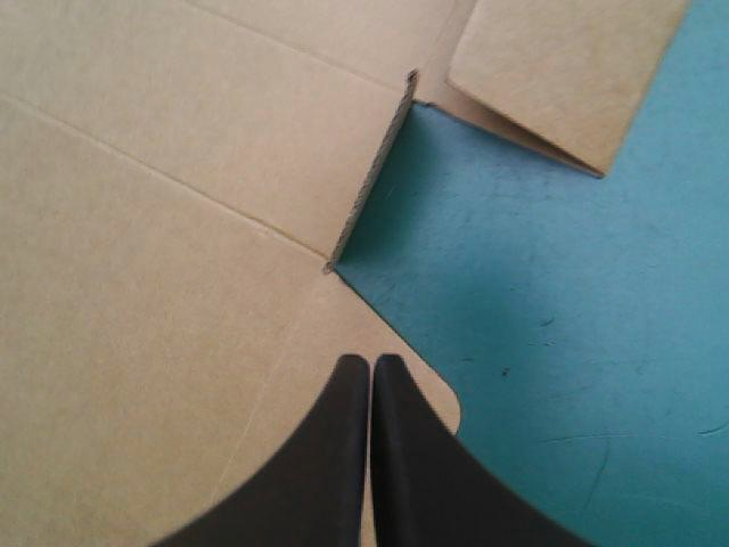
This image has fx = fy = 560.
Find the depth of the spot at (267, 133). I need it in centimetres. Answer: Its depth is about 31.3 cm.
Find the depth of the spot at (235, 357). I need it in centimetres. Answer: Its depth is about 31.1 cm.
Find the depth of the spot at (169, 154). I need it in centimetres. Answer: Its depth is about 32.5 cm.
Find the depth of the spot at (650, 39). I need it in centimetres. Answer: Its depth is about 23.2 cm.
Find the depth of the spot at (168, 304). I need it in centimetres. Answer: Its depth is about 32.1 cm.
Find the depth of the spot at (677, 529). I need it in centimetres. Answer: Its depth is about 26.3 cm.
